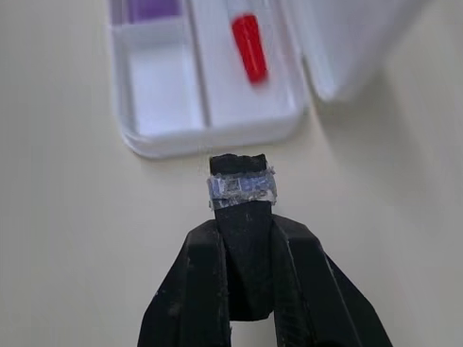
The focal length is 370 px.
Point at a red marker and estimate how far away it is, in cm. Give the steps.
Position in the image: (245, 25)
Edge pixels: (232, 25), (256, 18)
Size in the image = sqrt((256 - 232)^2 + (25 - 18)^2) = 25 px
True size: about 1.2 cm
Depth = focal length * true size / size in the image = 370 * 1.2 / 25 = 17.8 cm
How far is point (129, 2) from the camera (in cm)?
18.1
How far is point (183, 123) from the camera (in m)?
0.176
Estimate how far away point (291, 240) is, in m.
0.077
